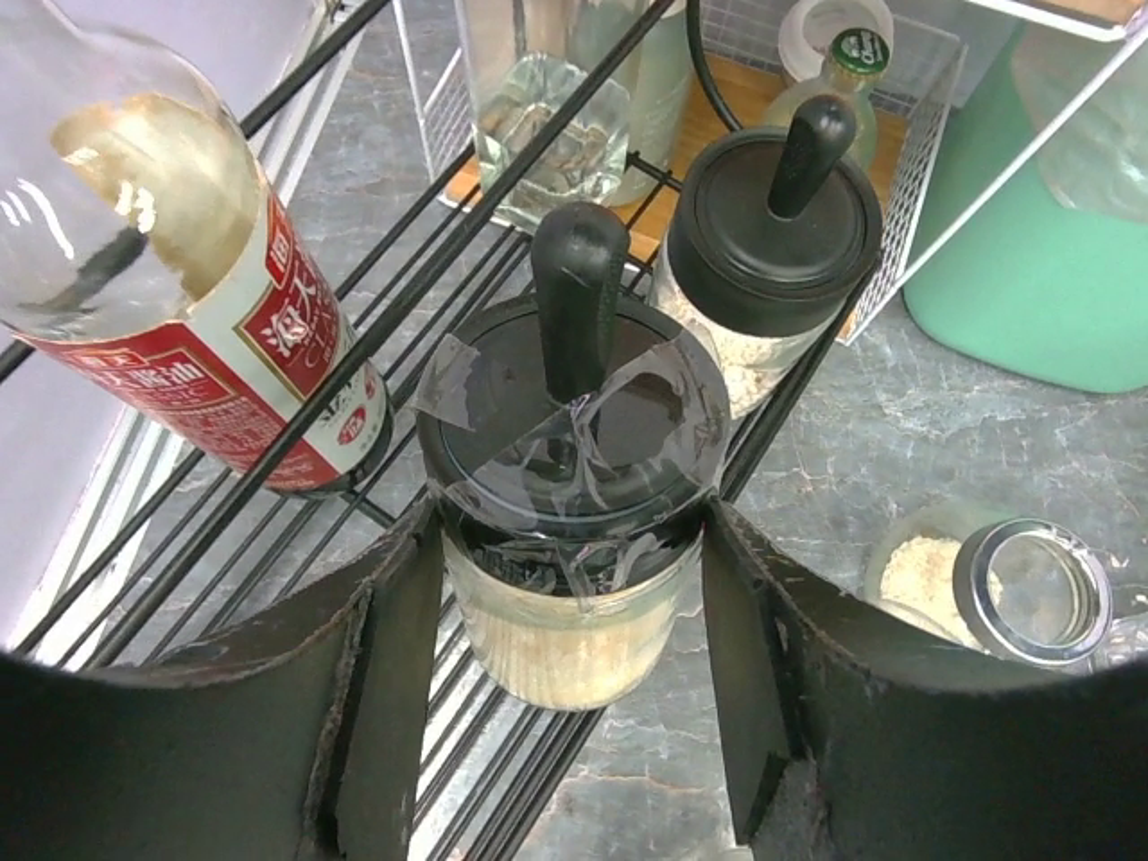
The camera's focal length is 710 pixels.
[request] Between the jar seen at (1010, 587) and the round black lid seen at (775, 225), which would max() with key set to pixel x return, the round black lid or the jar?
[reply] the jar
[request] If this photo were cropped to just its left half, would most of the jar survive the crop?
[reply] no
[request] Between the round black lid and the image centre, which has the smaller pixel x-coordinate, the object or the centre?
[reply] the centre
